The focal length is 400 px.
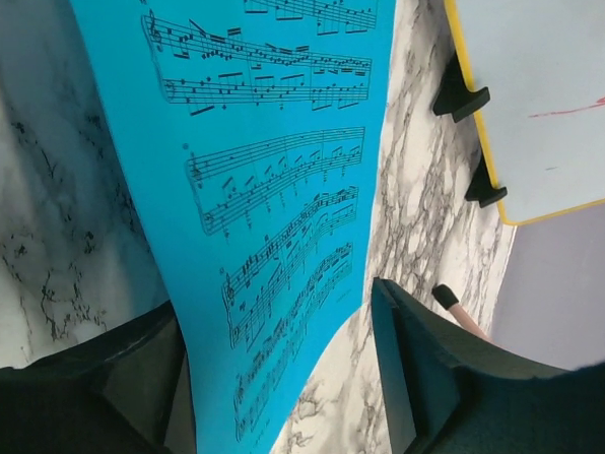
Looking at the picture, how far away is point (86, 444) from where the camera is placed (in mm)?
62

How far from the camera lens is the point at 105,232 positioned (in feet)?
0.495

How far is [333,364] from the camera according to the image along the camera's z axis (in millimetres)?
311

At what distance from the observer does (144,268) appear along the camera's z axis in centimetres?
16.7

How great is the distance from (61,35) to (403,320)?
0.131m

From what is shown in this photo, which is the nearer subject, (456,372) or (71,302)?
(456,372)

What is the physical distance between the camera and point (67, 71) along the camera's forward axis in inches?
5.04

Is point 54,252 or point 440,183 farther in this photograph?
point 440,183

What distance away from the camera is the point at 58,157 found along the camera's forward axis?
0.133 m

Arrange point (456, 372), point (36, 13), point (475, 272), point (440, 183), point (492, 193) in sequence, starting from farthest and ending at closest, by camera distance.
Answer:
point (475, 272) > point (492, 193) > point (440, 183) > point (36, 13) > point (456, 372)

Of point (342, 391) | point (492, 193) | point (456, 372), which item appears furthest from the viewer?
point (492, 193)

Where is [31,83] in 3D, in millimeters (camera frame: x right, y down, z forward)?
(-82, -43, 122)

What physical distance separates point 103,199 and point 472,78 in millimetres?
263

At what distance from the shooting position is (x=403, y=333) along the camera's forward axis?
9.6 centimetres

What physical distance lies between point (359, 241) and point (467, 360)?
0.212 m

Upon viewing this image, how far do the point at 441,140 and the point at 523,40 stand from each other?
0.319ft

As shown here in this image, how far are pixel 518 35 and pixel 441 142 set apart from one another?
100 mm

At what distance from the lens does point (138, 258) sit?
0.164 meters

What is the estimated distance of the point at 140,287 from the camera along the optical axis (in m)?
0.168

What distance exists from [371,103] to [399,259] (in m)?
0.151

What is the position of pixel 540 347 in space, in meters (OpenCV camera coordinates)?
(0.437, 0.221, 0.704)

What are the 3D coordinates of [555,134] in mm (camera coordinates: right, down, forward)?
(225, -82, 345)

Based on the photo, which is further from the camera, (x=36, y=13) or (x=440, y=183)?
(x=440, y=183)
